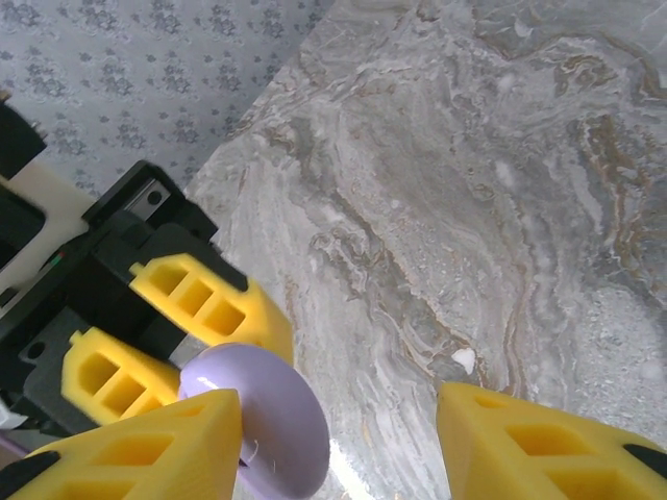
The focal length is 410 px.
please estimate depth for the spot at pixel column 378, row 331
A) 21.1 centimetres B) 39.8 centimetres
B
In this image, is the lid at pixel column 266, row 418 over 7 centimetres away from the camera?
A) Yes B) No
A
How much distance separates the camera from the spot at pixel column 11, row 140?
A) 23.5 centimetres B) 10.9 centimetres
B
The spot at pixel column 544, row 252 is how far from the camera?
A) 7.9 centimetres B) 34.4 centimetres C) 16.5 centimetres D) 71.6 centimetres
B
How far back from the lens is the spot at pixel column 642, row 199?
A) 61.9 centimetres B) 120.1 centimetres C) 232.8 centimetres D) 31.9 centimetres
D
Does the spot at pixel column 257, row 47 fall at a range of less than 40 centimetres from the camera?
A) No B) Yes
A
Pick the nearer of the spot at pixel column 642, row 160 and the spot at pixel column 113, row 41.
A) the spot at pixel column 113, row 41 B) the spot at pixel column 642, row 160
B
